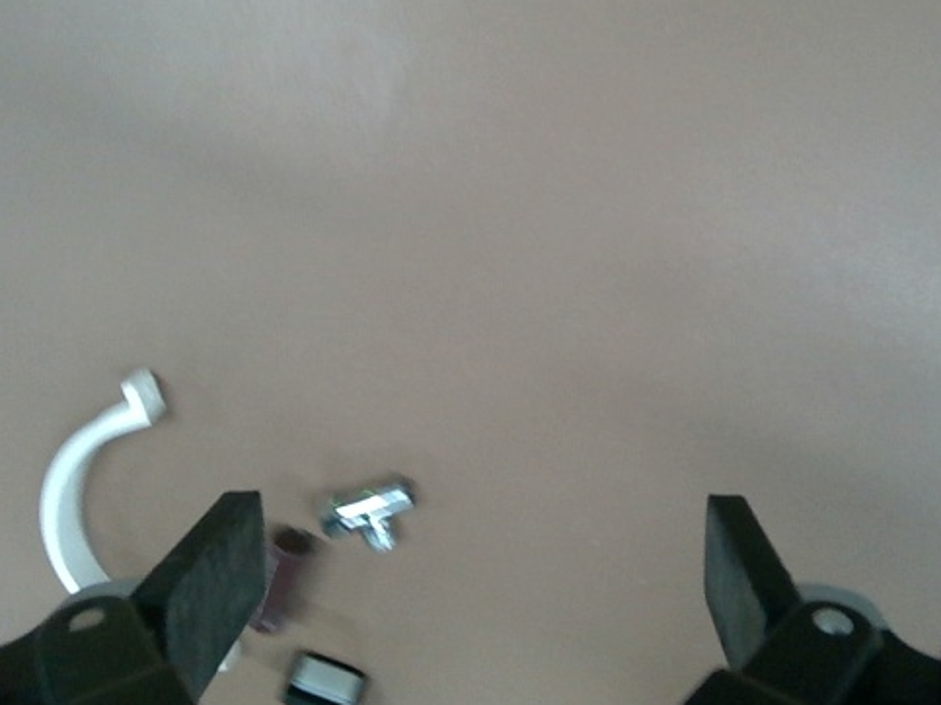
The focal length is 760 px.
the black switch @ <324, 678> offset left or right of the gripper (mm; positive means right) ... -128
forward distance from the gripper tips along the approach axis to the black switch @ <324, 678> (mm) ... 312
up-down alignment to the black switch @ <324, 678>, tool frame (mm; count down as positive) ... +249
